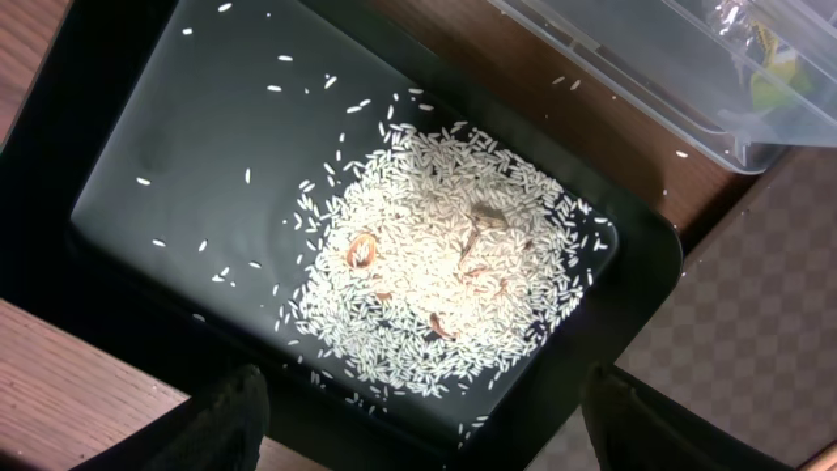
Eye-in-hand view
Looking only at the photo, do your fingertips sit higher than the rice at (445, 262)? no
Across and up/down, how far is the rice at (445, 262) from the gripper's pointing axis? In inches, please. right 0.5 inches, then down 1.5 inches
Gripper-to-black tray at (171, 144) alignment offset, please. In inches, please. left 4.8 inches, then up 0.9 inches
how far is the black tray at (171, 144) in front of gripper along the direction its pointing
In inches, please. 5.3 inches
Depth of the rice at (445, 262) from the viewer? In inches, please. 8.7 inches
